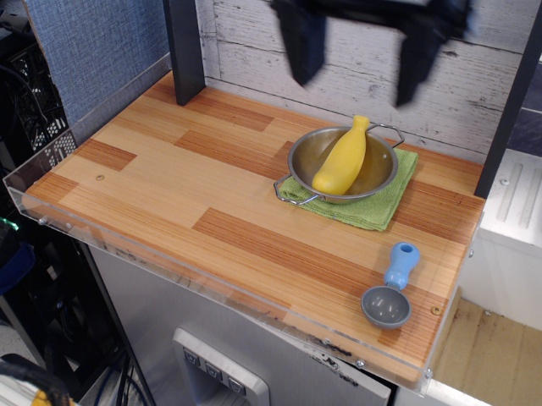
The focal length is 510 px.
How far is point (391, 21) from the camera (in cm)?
24.0
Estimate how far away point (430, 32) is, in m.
0.23
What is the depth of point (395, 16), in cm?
23.8
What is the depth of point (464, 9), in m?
0.23
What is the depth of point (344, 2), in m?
0.24
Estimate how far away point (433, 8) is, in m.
0.22
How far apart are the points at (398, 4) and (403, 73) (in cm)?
3.1
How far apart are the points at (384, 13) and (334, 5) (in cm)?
2.5
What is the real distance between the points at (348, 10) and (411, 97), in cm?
5.2
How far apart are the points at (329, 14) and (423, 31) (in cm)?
5.1
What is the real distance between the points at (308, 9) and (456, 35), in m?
0.07
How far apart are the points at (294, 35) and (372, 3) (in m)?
0.04
